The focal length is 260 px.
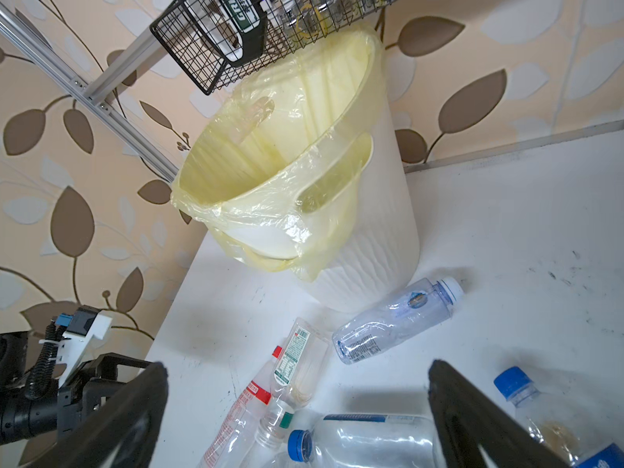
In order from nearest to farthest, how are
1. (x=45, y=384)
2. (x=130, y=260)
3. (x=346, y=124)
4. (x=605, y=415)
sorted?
(x=346, y=124) → (x=605, y=415) → (x=45, y=384) → (x=130, y=260)

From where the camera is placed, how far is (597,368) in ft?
0.94

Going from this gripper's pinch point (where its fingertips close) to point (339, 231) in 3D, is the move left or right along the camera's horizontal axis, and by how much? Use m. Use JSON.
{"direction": "right", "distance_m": 0.030}

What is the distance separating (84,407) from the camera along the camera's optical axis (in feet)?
1.00

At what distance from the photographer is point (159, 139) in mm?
668

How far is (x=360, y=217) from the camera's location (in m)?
0.27

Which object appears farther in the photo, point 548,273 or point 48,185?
point 48,185

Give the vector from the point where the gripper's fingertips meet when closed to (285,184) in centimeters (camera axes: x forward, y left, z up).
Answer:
(11.3, 1.6, 8.6)

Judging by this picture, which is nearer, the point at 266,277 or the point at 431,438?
the point at 431,438

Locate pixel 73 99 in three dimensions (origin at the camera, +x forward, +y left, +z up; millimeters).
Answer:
(581, 571, 299)

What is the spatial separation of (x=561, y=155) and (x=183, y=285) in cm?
83.5

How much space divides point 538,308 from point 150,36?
26.89 inches

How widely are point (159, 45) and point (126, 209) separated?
0.41 metres

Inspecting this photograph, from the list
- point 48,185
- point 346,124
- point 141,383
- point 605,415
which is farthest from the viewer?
point 48,185

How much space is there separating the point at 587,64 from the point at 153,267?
94.8 cm

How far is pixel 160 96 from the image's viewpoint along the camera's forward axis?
55.7cm

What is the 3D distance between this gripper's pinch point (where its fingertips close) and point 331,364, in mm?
351

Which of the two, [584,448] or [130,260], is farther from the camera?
[130,260]

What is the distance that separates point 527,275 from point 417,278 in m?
0.13

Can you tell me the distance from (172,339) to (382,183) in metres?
0.61

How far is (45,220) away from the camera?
0.54 metres

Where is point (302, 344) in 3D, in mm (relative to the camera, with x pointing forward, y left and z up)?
(384, 14, -150)

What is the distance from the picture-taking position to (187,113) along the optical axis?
577mm

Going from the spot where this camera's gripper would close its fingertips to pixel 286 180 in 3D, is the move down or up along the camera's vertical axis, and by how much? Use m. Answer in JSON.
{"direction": "up", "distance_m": 0.089}

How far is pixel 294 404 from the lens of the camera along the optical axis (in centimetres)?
37.9

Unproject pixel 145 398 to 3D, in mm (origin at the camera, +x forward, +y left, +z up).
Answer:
(81, 53, -49)

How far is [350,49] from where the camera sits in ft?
0.94
